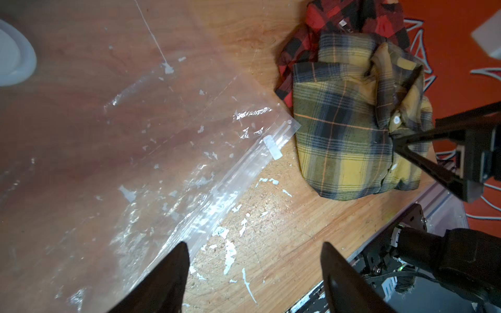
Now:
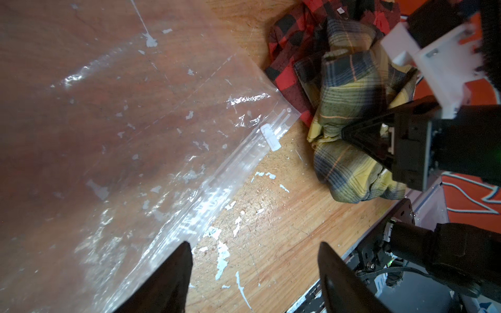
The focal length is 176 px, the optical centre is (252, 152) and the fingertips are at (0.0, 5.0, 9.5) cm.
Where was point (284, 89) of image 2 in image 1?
[292, 106]
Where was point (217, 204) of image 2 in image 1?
[223, 208]
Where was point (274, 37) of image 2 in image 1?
[284, 61]
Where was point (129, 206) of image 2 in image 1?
[152, 207]
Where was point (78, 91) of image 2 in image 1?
[113, 114]
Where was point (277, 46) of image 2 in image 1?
[286, 69]
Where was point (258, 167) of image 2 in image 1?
[262, 174]
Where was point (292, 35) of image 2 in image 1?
[299, 56]
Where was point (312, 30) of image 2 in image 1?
[316, 48]
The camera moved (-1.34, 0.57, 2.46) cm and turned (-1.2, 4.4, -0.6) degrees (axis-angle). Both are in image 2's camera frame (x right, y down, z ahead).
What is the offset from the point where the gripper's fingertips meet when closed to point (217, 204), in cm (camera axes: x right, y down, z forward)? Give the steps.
Match in image 1: (223, 208)
Lens distortion: small
Without the rotation = (223, 208) rotated by (1.2, -4.4, 0.6) degrees = (209, 204)
Disparity in x = 209 - 217 = -8 px, too small to triangulate
Estimated depth ≈ 20.1 cm
Right of the camera ≈ -4.0 cm
Down from the camera ≈ 5.6 cm
From the fingertips = (right, down, depth) - fingertips = (-4.0, 5.6, 20.1) - (0.0, 5.0, 9.5) = (-4.0, 0.6, 10.6) cm
Between the fingers? no
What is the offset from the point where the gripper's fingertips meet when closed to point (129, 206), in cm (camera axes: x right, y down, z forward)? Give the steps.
Match in image 1: (152, 207)
Lens distortion: small
Without the rotation = (152, 207) rotated by (1.2, -4.4, 0.6) degrees = (133, 204)
Disparity in x = 133 - 129 = 4 px, too small to triangulate
Estimated depth ≈ 16.3 cm
Right of the camera ≈ -11.4 cm
Down from the camera ≈ 4.7 cm
From the fingertips = (right, down, depth) - fingertips = (-11.4, 4.7, 16.3) - (0.0, 5.0, 9.5) = (-11.4, -0.3, 6.8) cm
Between the fingers? no
